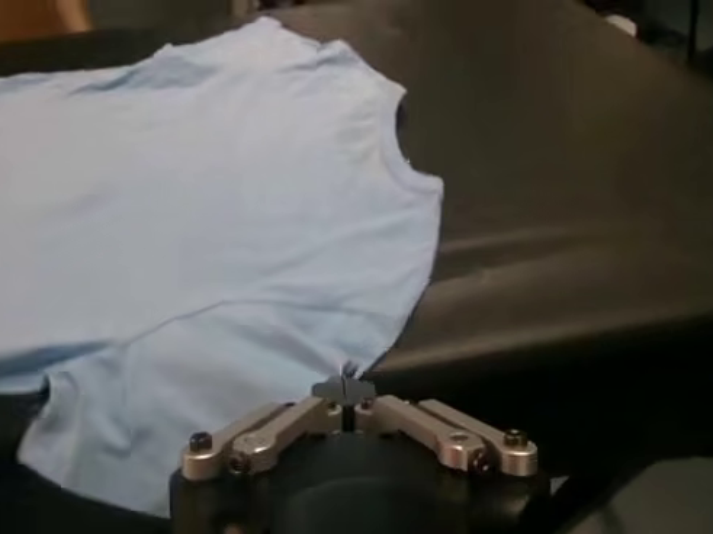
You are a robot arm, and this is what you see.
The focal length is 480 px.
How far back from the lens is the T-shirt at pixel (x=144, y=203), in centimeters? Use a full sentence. Looking through the camera, the T-shirt at pixel (x=144, y=203) is about 36.8 centimeters away.
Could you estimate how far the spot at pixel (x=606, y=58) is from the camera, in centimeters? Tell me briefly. The spot at pixel (x=606, y=58) sits 52.9 centimeters from the camera.
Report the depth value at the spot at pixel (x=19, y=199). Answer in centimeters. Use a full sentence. Along the camera's viewing axis, the spot at pixel (x=19, y=199) is 37.4 centimeters out.
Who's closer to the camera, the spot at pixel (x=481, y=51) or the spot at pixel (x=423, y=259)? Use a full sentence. For the spot at pixel (x=481, y=51) versus the spot at pixel (x=423, y=259), closer to the camera is the spot at pixel (x=423, y=259).
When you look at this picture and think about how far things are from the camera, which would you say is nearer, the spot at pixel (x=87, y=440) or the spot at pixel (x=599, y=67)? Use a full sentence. In this photo, of the spot at pixel (x=87, y=440) and the spot at pixel (x=599, y=67), the one closer to the camera is the spot at pixel (x=87, y=440).
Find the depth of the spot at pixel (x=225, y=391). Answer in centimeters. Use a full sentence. In camera coordinates, the spot at pixel (x=225, y=391) has a depth of 25.4 centimeters.
